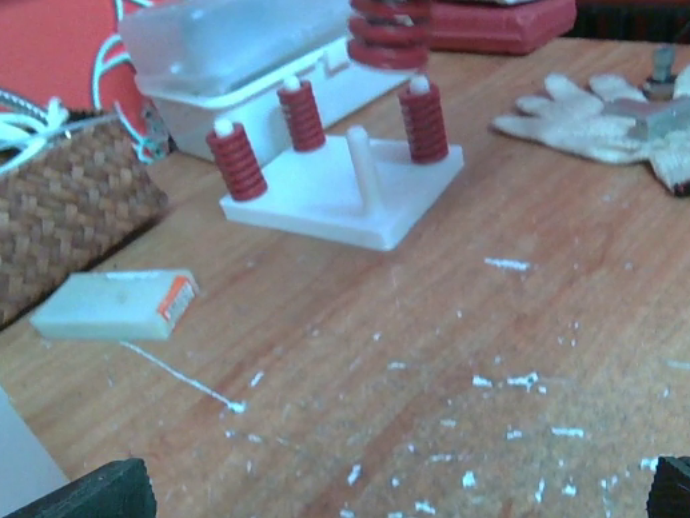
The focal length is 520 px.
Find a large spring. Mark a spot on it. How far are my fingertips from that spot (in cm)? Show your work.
Where the fingertips would meet: pixel (400, 483), depth ≈ 9.5 cm
Large spring: pixel (391, 26), depth ≈ 16.9 cm
Ahead = object depth - fingertip depth = 16.9 - 9.5 = 7.4 cm
Right of the fingertips ≈ -0.2 cm
Down from the fingertips ≈ -12.3 cm
Distance = √(ahead² + right² + down²) = √(7.4² + (-0.2)² + (-12.3)²) = 14.4 cm
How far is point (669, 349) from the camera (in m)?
0.243
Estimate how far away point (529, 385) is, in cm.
24.4
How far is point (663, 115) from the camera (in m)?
0.362
